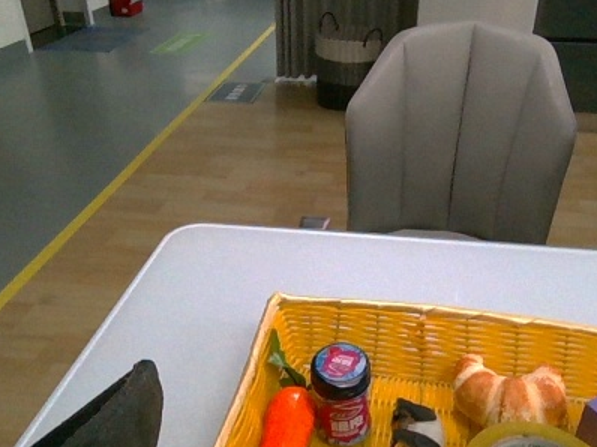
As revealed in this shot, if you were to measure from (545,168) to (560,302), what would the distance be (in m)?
0.367

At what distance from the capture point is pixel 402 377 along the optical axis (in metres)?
0.555

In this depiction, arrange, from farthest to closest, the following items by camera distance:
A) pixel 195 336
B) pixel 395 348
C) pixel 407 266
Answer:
pixel 407 266, pixel 195 336, pixel 395 348

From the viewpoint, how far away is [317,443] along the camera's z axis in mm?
492

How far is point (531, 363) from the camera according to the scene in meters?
0.533

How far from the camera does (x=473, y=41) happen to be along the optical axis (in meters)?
1.018

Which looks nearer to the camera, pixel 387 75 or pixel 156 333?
pixel 156 333

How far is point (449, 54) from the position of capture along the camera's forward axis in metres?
1.024

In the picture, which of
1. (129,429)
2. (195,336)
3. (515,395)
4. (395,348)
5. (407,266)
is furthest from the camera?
(407,266)

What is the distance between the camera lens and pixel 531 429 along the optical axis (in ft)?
1.419

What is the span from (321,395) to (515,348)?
0.199m

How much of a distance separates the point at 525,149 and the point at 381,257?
384mm

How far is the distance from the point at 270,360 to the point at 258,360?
0.018 meters

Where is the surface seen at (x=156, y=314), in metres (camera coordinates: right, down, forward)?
(-0.162, 0.105, 0.697)

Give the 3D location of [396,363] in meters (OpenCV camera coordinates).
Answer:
(0.093, 0.133, 0.554)

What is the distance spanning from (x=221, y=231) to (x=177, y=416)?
1.186ft

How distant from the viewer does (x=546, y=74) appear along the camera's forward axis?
0.972 meters

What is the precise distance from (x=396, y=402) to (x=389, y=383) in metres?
0.065

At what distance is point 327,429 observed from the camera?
0.476 meters

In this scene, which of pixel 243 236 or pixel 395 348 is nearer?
pixel 395 348

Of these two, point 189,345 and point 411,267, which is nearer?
point 189,345

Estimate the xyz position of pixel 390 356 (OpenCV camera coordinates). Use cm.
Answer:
(8.7, 12.5, 55.4)

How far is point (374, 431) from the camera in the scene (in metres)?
0.500
